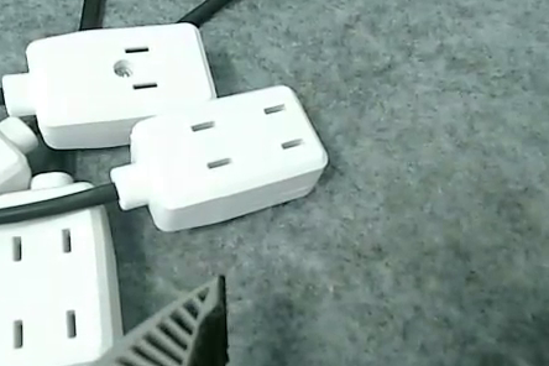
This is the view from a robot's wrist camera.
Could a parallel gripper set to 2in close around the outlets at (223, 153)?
Yes.
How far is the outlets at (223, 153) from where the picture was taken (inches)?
It's about 6in away.
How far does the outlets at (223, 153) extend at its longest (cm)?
My estimate is 6cm.
